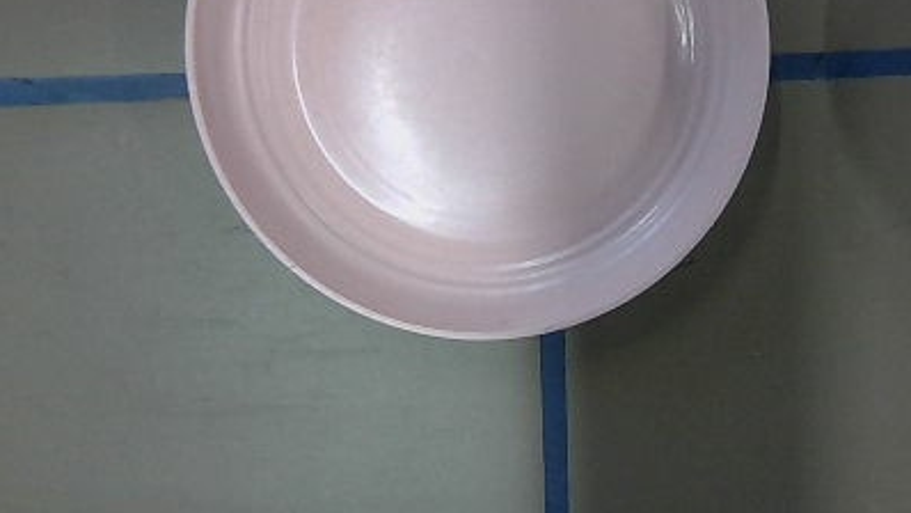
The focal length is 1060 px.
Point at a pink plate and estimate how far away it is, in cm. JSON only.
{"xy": [477, 40], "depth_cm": 38.7}
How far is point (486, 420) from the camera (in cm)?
42.7
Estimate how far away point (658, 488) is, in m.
0.433
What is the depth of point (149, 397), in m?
0.424
